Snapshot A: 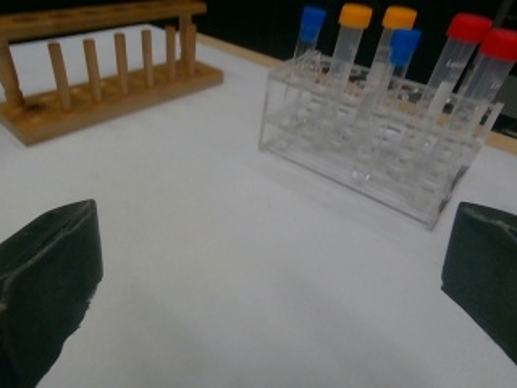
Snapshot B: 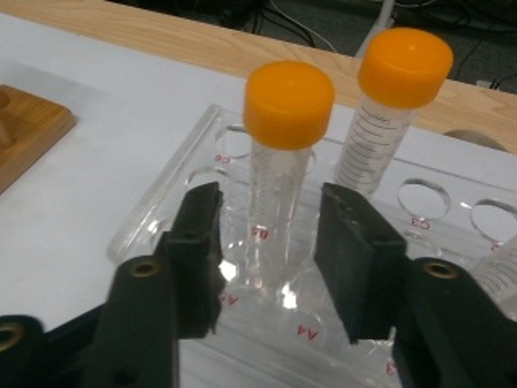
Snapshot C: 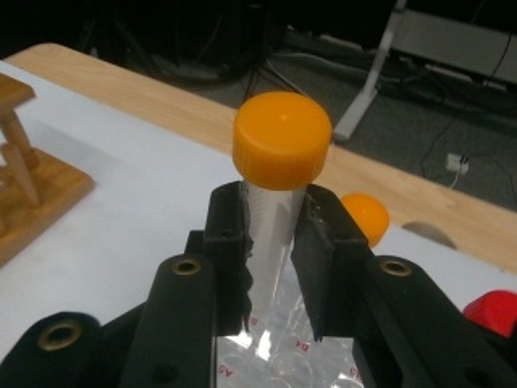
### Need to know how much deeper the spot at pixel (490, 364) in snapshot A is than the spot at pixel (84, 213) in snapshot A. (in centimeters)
10.4 cm behind.

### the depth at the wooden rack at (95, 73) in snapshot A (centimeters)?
The depth is 30.8 cm.

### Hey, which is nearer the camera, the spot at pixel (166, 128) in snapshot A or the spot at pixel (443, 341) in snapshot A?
I'd say the spot at pixel (443, 341) in snapshot A.

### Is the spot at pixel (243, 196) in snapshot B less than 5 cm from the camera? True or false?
False

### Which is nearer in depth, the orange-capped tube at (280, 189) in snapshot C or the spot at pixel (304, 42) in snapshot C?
the orange-capped tube at (280, 189) in snapshot C

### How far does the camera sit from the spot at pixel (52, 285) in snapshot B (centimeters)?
I'd estimate 17.5 cm.

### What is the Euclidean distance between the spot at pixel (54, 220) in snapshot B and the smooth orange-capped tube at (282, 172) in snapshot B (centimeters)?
approx 16.5 cm

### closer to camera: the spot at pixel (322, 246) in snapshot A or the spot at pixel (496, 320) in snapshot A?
The spot at pixel (496, 320) in snapshot A sits closer.

